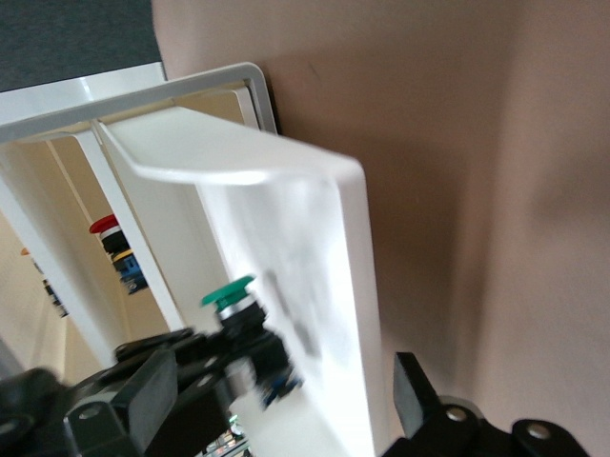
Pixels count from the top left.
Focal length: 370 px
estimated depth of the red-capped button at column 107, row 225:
13.8 in
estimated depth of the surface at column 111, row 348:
13.6 in
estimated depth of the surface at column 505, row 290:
7.3 in
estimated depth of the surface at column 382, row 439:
7.5 in
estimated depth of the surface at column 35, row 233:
11.2 in
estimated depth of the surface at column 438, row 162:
7.6 in
